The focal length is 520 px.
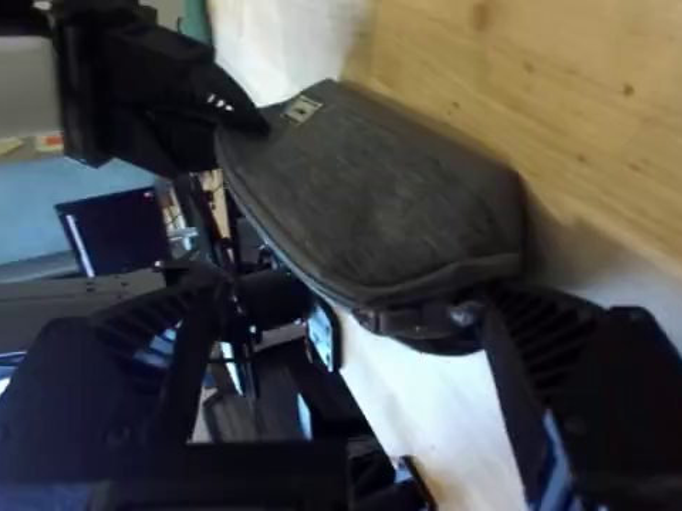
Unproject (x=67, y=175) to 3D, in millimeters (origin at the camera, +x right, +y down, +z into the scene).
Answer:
(-1411, -415, 2678)

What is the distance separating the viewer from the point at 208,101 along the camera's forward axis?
0.322 metres

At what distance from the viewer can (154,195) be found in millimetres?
2026

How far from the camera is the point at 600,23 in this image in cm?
16.7

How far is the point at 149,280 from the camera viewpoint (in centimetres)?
49.4

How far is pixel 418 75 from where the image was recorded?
274 millimetres

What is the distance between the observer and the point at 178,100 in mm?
323

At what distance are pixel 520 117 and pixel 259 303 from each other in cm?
36.5

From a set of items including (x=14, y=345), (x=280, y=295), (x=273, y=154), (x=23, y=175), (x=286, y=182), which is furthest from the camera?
(x=23, y=175)

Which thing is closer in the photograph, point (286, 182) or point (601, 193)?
point (601, 193)

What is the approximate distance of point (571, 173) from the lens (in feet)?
0.630

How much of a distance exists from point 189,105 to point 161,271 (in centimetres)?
22.9

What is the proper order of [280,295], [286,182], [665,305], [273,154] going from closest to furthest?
[665,305] → [286,182] → [273,154] → [280,295]

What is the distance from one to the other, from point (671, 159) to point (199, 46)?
27.5 cm

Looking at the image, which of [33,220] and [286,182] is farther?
[33,220]

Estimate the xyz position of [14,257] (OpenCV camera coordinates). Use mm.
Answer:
(-1659, 11, 2647)

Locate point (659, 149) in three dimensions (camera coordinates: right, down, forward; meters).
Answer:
(0.098, -0.032, 0.158)

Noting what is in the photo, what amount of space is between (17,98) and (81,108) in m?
0.034

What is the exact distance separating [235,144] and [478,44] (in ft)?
0.522

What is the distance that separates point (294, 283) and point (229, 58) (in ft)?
1.066

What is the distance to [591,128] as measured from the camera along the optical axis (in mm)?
179

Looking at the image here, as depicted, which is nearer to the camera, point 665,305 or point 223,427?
point 665,305

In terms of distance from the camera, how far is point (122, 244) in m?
2.056
